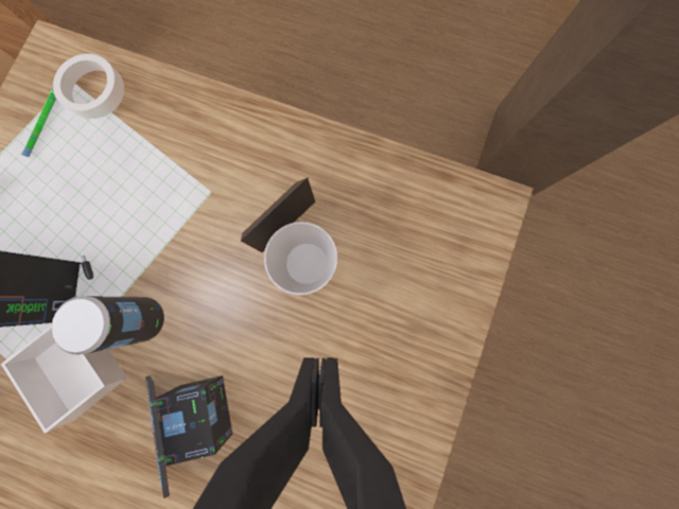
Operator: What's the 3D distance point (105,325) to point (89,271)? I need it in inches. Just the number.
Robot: 6.8
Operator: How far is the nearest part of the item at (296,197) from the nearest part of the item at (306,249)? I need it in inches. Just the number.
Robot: 0.5
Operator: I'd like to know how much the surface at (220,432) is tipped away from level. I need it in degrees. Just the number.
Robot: 90
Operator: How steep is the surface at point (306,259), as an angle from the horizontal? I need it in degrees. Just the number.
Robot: 0
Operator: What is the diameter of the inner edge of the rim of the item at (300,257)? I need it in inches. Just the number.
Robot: 3.6
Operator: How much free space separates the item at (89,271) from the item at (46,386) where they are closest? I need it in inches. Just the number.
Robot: 2.2
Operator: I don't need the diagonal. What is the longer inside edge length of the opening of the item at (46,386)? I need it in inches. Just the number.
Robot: 4.2
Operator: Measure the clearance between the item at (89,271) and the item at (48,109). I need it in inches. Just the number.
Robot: 7.6
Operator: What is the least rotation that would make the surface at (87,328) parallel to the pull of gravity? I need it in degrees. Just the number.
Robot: 90
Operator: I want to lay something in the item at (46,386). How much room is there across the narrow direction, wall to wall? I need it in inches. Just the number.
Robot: 3.5
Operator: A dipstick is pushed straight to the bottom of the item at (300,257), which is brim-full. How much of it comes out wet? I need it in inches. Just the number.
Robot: 2.6
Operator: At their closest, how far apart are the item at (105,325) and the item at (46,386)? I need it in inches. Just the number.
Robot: 1.3
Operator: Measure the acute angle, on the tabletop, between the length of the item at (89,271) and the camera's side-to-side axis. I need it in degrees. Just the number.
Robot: 66
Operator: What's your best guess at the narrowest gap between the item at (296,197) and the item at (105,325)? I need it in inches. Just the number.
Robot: 6.3
